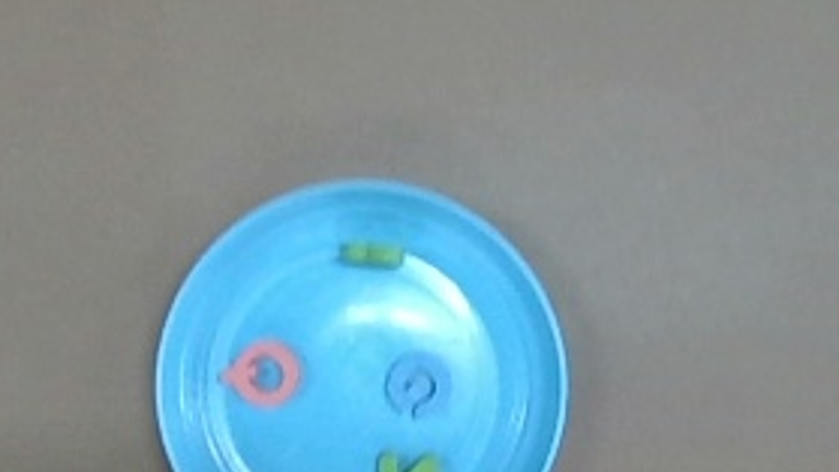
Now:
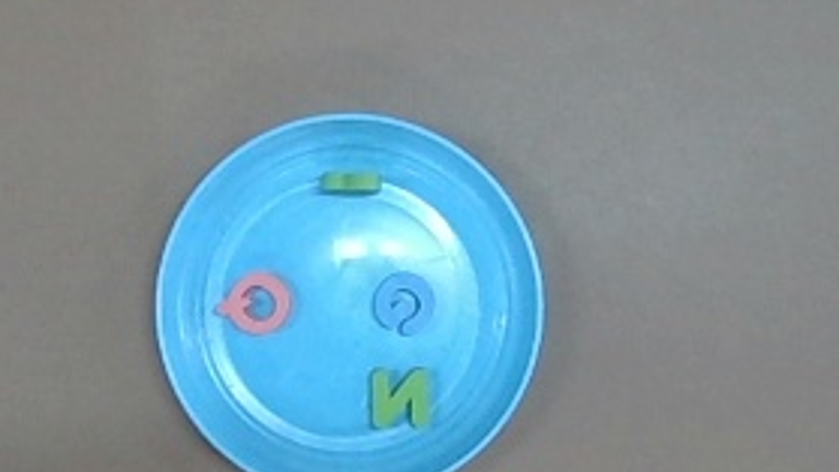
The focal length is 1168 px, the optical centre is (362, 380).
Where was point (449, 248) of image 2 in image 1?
[471, 329]
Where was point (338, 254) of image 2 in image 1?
[353, 327]
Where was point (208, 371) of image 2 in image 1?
[207, 442]
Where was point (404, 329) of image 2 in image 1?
[417, 411]
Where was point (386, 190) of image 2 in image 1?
[409, 265]
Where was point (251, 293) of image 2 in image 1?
[258, 362]
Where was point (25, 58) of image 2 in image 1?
[40, 98]
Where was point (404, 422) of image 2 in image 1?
out of view
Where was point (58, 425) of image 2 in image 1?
out of view
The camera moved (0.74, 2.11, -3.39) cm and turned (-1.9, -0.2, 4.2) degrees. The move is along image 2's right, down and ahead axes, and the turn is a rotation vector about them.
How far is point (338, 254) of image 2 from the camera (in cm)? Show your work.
In image 1: (353, 327)
Lens distortion: small
With the camera's turn undone = (353, 327) rotated by (1.9, 0.2, -4.2) degrees = (352, 289)
Parallax in y = 289 - 254 = 35 px
Pixels from centre = 289 - 380 = -91 px
Depth = (focal length × move down - pixels from centre × move ahead) / parallax = (1168 × 2.11 - (-91) × (-3.39)) / 35 = (2464.48 - 308.49) / 35 = 2155.99 / 35 = 61.6 cm
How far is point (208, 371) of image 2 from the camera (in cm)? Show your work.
In image 1: (207, 442)
Lens distortion: small
With the camera's turn undone = (207, 442) rotated by (1.9, 0.2, -4.2) degrees = (215, 414)
Parallax in y = 414 - 371 = 43 px
Pixels from centre = 414 - 380 = 34 px
Depth = (focal length × move down - pixels from centre × move ahead) / parallax = (1168 × 2.11 - 34 × (-3.39)) / 43 = (2464.48 - (-115.26)) / 43 = 2579.74 / 43 = 60.0 cm
